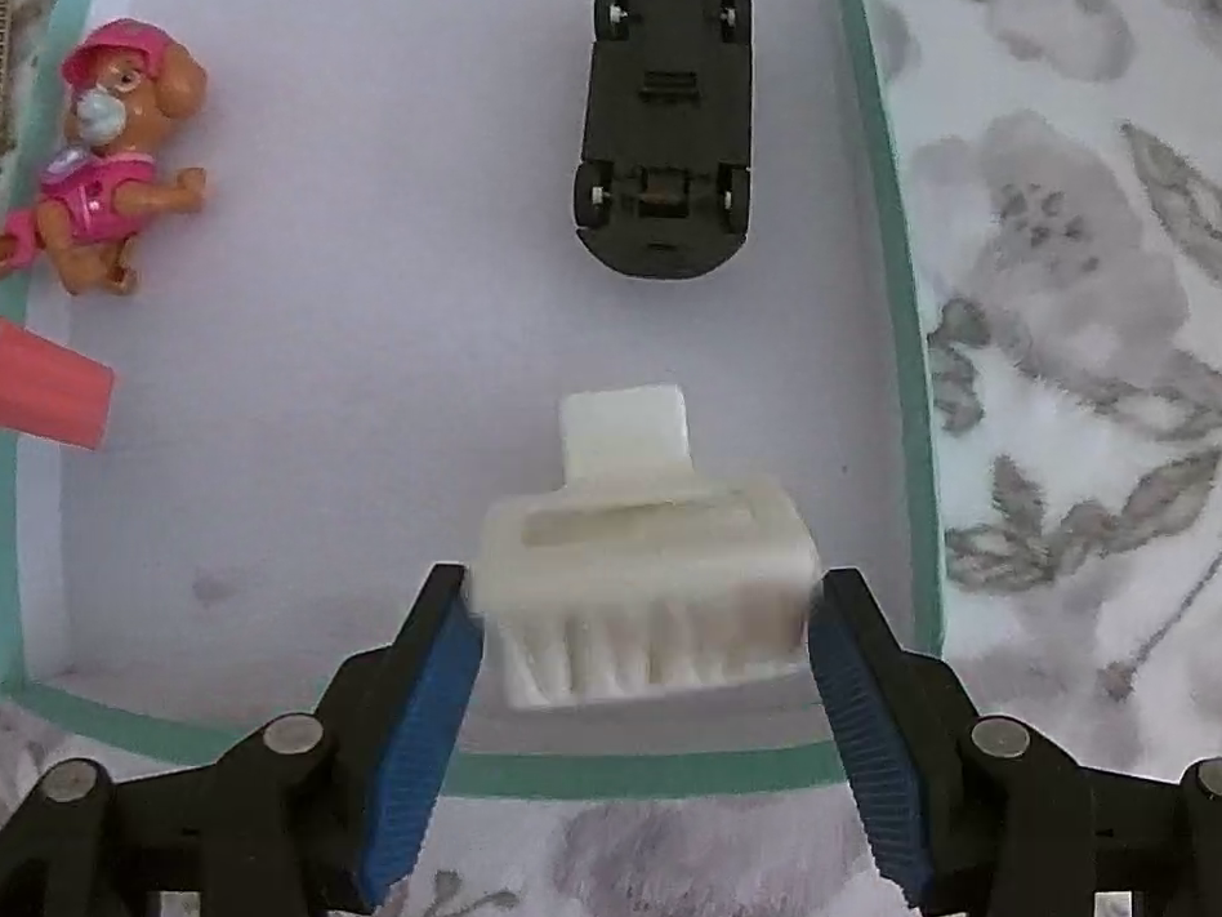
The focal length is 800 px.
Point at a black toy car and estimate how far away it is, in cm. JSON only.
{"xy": [663, 185], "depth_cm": 15.5}
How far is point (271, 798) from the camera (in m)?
0.064
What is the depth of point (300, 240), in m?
0.187
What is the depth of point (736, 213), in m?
0.150
